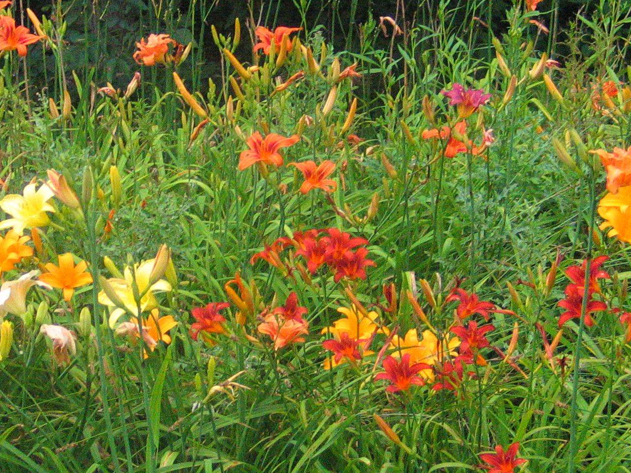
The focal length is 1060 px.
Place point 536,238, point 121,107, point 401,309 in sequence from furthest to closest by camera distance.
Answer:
point 121,107, point 536,238, point 401,309

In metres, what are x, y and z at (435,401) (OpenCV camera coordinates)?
(0.21, 0.29, 1.92)

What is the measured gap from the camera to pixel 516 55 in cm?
279

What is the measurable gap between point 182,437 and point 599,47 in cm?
214

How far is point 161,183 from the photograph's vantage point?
265cm

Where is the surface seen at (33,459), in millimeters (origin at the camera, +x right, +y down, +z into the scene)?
(-504, 399, 1871)

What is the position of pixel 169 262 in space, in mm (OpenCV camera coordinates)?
(-188, 33, 1351)

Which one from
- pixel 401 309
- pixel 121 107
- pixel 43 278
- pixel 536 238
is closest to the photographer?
pixel 43 278

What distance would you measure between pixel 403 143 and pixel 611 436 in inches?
46.1

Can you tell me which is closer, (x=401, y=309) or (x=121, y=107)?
(x=401, y=309)

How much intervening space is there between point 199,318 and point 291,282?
52 centimetres

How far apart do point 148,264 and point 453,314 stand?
78cm

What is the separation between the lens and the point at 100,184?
1.71 m

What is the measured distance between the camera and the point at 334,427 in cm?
176

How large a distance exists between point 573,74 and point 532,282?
4.71ft

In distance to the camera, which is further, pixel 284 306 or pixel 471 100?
pixel 471 100

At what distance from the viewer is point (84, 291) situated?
2.02m

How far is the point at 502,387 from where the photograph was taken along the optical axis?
6.46ft

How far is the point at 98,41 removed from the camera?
317cm

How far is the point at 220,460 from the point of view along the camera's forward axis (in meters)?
1.74

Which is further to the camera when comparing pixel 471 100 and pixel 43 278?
pixel 471 100

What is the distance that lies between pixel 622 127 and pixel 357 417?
0.90m

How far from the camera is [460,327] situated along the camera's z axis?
1651 mm
